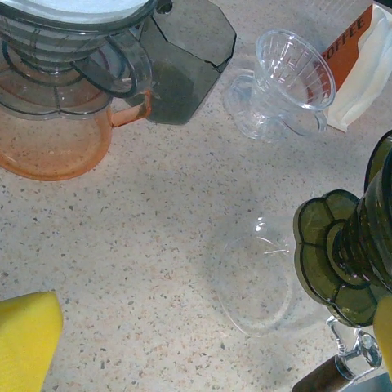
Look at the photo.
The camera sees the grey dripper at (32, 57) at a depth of 179 mm.
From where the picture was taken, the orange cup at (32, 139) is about 278 mm away.
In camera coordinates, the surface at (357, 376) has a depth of 206 mm.
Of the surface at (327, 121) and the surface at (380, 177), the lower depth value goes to the surface at (380, 177).
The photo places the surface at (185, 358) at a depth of 260 mm.
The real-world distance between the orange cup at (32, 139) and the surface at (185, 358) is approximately 225 mm.
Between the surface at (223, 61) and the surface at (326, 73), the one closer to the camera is the surface at (223, 61).
